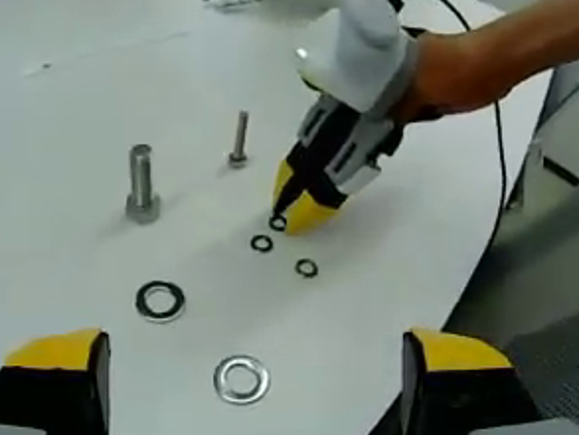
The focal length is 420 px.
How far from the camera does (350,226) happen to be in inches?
15.18

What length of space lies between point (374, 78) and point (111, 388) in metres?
0.259

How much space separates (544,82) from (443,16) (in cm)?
41.0

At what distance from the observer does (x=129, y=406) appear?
0.744ft

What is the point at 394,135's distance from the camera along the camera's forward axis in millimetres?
298

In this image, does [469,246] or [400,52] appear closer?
[400,52]

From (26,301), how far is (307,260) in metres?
0.222

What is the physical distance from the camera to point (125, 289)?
0.944ft

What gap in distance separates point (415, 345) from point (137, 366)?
0.204 m

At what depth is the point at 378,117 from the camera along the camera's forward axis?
11.16 inches

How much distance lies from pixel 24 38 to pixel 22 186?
1.346ft

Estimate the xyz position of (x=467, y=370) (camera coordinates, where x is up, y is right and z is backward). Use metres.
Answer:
(-0.038, 0.043, -0.090)

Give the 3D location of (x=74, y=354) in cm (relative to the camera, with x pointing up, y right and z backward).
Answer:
(-3.6, -5.2, -9.0)

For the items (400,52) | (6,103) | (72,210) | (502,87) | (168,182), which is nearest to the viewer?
(400,52)

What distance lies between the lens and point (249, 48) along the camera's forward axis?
0.651m

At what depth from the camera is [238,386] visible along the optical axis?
255 mm

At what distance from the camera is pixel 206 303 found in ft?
0.973

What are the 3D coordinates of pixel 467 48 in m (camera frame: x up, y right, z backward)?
(0.117, 0.132, -0.266)

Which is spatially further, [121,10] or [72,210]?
[121,10]

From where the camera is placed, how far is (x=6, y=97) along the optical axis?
425 millimetres

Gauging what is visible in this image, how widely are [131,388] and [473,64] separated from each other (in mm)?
317

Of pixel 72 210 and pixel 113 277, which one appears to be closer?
pixel 113 277

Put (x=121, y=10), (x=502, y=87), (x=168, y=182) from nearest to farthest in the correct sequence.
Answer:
(x=502, y=87)
(x=168, y=182)
(x=121, y=10)
